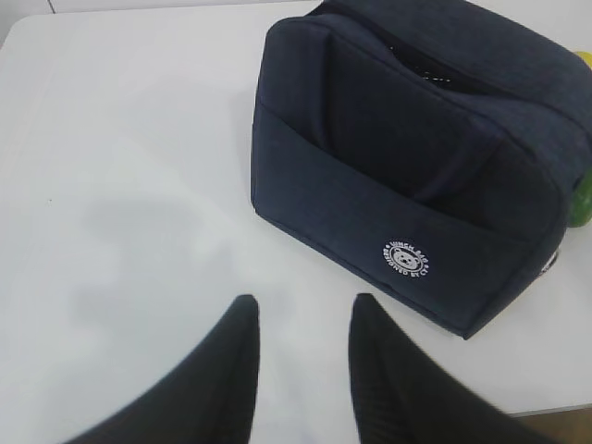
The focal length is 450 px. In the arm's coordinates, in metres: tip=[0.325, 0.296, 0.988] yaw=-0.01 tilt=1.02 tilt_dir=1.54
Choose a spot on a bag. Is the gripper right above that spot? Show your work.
Bag: pixel (416, 157)
Going straight down, the gripper lands at: (293, 441)
Error right in the picture ≈ 0.043 m
Error up in the picture ≈ 0.078 m
Picture right, in the arm's axes = (cos(yaw), sin(yaw)) = (cos(-0.01), sin(-0.01)) = (1.000, -0.010)
Picture up, in the arm's axes = (-sin(yaw), cos(yaw)) = (0.010, 1.000)
Move = error right × picture right + error up × picture up = 0.043 × (1.000, -0.010) + 0.078 × (0.010, 1.000) = (0.044, 0.078) m
New position = tip + move = (0.325, 0.296) + (0.044, 0.078) = (0.369, 0.374) m
Length of the move = √(0.044² + 0.078²) = 0.090 m
Lined up (within 0.02 m)? 0.090 ≥ 0.02, so no
